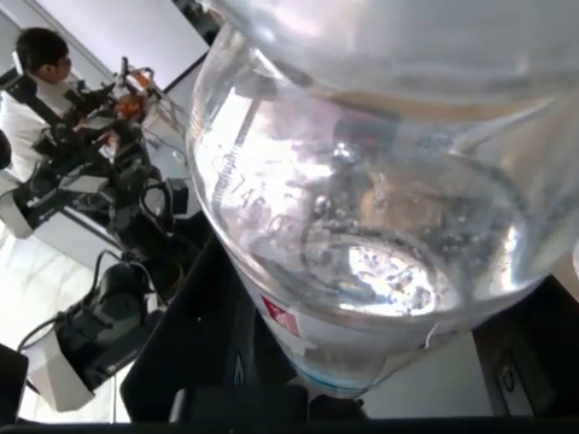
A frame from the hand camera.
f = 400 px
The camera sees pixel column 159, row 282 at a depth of 59.7cm.
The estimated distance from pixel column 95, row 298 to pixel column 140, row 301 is 5.9cm.
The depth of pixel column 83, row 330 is 57.8cm.
